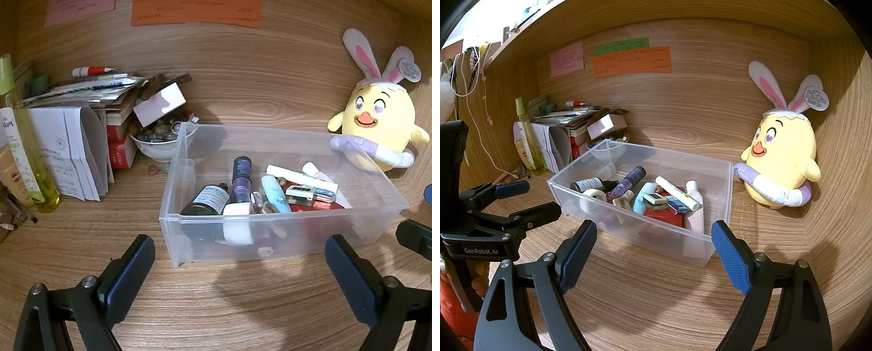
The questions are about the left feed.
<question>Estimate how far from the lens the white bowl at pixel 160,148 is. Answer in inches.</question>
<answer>Around 11 inches</answer>
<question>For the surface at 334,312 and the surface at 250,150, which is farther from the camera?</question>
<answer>The surface at 250,150</answer>
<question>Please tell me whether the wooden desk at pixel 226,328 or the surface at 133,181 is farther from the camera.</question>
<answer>The surface at 133,181</answer>
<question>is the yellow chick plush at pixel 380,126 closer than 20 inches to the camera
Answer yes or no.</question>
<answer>Yes</answer>
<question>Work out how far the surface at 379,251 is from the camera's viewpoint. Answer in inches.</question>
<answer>Around 8 inches</answer>
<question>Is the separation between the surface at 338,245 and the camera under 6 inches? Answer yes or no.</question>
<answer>Yes</answer>
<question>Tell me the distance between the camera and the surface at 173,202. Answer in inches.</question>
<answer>Around 7 inches</answer>
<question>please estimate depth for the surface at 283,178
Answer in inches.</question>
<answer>Around 11 inches</answer>
